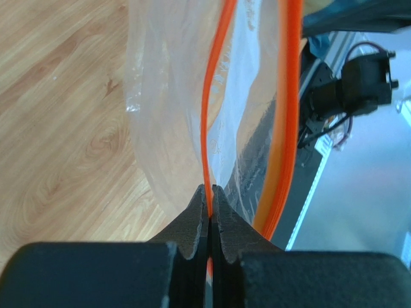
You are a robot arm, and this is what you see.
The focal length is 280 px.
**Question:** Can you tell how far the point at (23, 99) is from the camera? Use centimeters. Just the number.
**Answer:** 29.5

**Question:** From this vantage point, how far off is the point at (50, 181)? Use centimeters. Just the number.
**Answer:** 29.7

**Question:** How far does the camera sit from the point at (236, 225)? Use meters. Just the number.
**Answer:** 0.089

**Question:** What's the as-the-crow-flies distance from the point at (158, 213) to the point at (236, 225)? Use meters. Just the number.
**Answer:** 0.279

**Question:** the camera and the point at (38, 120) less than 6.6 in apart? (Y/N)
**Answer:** N

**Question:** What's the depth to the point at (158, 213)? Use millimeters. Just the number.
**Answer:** 354

